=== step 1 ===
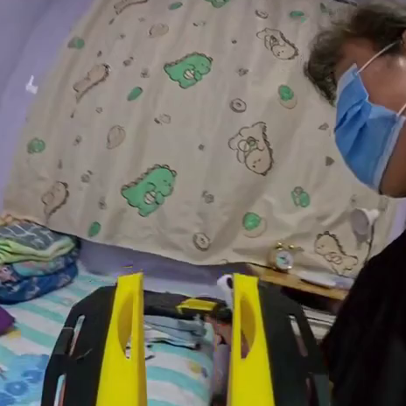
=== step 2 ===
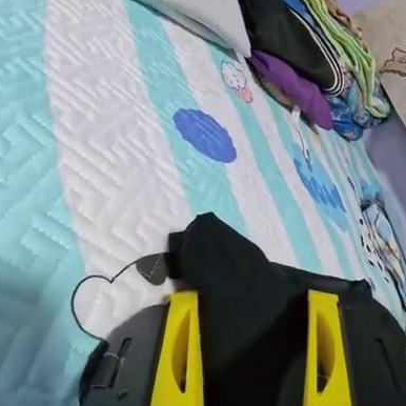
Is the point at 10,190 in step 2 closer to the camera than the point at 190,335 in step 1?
Yes
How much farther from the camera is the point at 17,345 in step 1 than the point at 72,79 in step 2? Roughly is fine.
1 foot
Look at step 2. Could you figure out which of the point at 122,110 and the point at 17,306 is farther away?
The point at 122,110
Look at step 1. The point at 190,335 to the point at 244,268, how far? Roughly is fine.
2 feet
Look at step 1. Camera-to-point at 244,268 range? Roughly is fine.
4 feet
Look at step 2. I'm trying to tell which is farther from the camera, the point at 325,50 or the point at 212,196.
The point at 325,50
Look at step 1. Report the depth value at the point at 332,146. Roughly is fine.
4 feet
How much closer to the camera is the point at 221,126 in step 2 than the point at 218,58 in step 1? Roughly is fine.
3 feet
